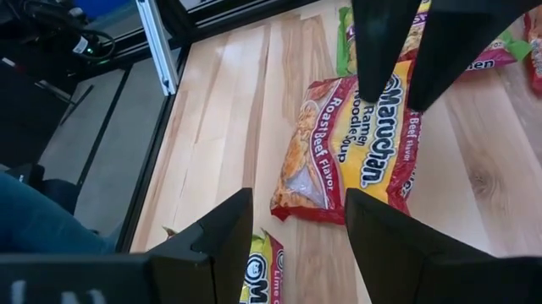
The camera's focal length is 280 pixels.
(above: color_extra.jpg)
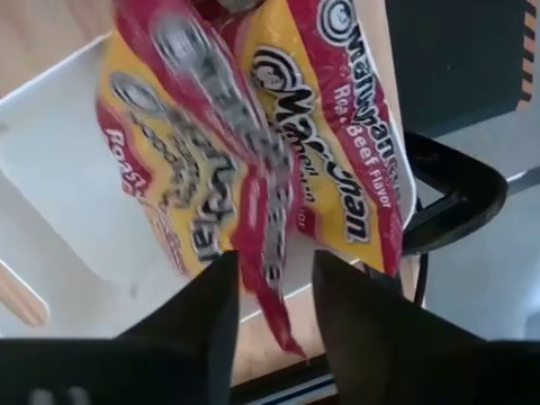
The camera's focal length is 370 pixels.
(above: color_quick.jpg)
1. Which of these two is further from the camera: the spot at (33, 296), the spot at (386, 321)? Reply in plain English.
That would be the spot at (33, 296).
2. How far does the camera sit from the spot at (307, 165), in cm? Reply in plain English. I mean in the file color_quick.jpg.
The spot at (307, 165) sits about 14.5cm away.
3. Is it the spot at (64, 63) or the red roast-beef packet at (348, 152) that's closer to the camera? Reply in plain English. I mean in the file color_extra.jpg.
The red roast-beef packet at (348, 152) is closer.
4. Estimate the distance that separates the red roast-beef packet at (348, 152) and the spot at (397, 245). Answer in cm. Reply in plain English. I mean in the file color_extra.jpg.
My estimate is 13.8cm.
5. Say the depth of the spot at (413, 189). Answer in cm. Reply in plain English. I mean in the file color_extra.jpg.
It's roughly 21.3cm from the lens.
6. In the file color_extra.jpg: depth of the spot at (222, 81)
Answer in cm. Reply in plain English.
The camera is 37.3cm from the spot at (222, 81).
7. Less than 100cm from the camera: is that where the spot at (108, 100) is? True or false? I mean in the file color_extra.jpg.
False.
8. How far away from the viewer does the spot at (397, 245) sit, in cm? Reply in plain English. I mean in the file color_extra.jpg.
I'd estimate 6.7cm.
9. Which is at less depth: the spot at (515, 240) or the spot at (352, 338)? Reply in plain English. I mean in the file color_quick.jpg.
It's the spot at (352, 338).
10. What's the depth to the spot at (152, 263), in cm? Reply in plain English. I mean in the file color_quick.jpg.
24.1cm, roughly.
